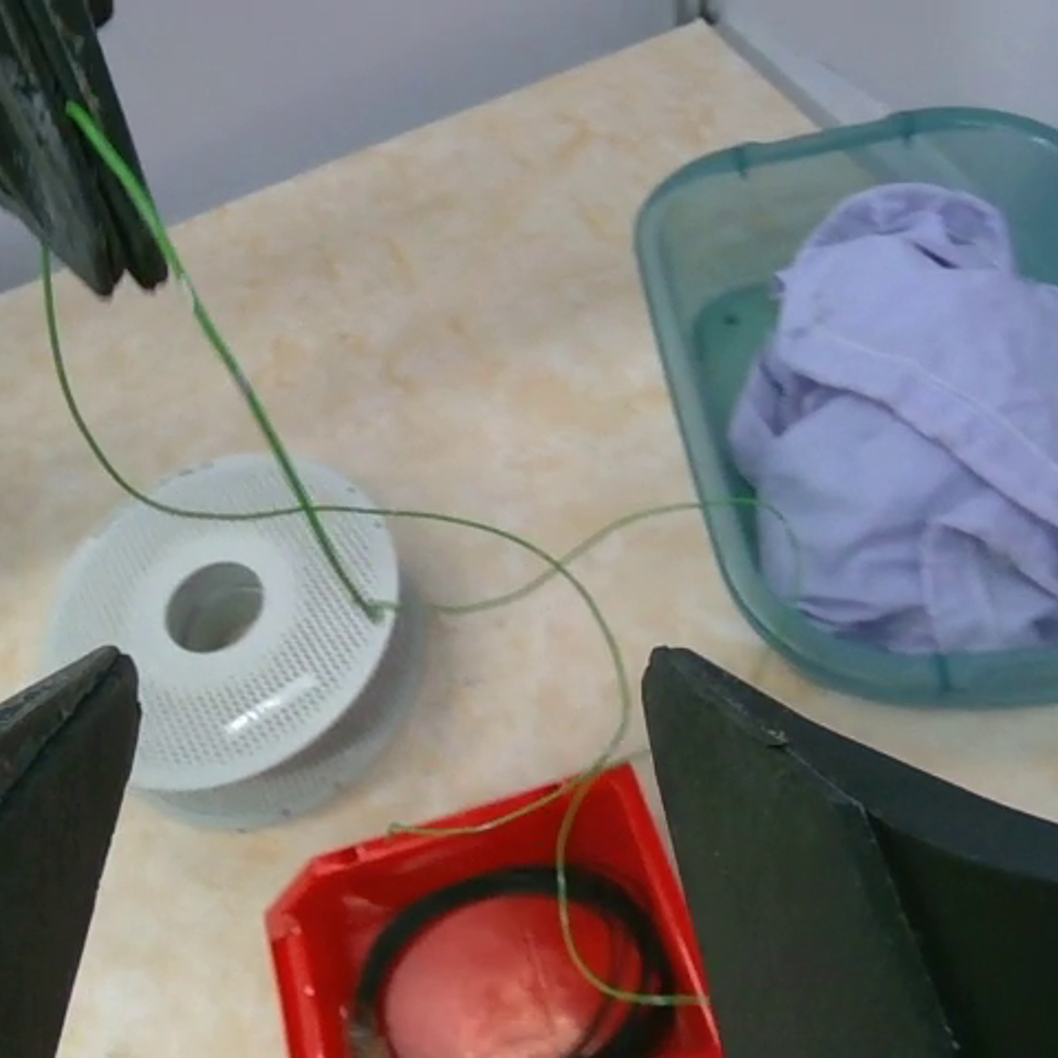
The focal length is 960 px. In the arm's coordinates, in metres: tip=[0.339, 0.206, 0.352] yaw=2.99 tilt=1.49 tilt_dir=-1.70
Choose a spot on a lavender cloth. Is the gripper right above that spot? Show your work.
Lavender cloth: at (948, 450)
Spot straight below the gripper: (542, 1015)
Error right in the picture ≈ 0.214 m
Error up in the picture ≈ 0.223 m
Picture right, in the arm's axes = (cos(yaw), sin(yaw)) = (cos(2.99), sin(2.99)) = (-0.989, 0.151)
Picture up, in the arm's axes = (-sin(yaw), cos(yaw)) = (-0.151, -0.989)
Move = error right * picture right + error up * picture up = 0.214 * (-0.989, 0.151) + 0.223 * (-0.151, -0.989) = (-0.245, -0.188) m
New position = tip + move = (0.339, 0.206) + (-0.245, -0.188) = (0.094, 0.018) m
Distance to move = sqrt((-0.245)^2 + (-0.188)^2) = 0.309 m
Lined up (within 0.02 m)? 0.309 >= 0.02, so no
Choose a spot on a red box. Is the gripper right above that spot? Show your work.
Red box: at (364, 880)
Spot straight below the gripper: (542, 1015)
Error right in the picture ≈ -0.070 m
Error up in the picture ≈ 0.048 m
Picture right, in the arm's axes = (cos(yaw), sin(yaw)) = (cos(2.99), sin(2.99)) = (-0.989, 0.151)
Picture up, in the arm's axes = (-sin(yaw), cos(yaw)) = (-0.151, -0.989)
Move = error right * picture right + error up * picture up = -0.070 * (-0.989, 0.151) + 0.048 * (-0.151, -0.989) = (0.062, -0.058) m
New position = tip + move = (0.339, 0.206) + (0.062, -0.058) = (0.401, 0.148) m
Distance to move = sqrt(0.062^2 + (-0.058)^2) = 0.085 m
Lined up (within 0.02 m)? 0.085 >= 0.02, so no
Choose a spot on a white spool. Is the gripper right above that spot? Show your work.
White spool: at (274, 677)
Spot straight below the gripper: (542, 1015)
Error right in the picture ≈ -0.116 m
Error up in the picture ≈ 0.146 m
Picture right, in the arm's axes = (cos(yaw), sin(yaw)) = (cos(2.99), sin(2.99)) = (-0.989, 0.151)
Picture up, in the arm's axes = (-sin(yaw), cos(yaw)) = (-0.151, -0.989)
Move = error right * picture right + error up * picture up = -0.116 * (-0.989, 0.151) + 0.146 * (-0.151, -0.989) = (0.093, -0.162) m
New position = tip + move = (0.339, 0.206) + (0.093, -0.162) = (0.432, 0.044) m
Distance to move = sqrt(0.093^2 + (-0.162)^2) = 0.187 m
Lined up (within 0.02 m)? 0.187 >= 0.02, so no
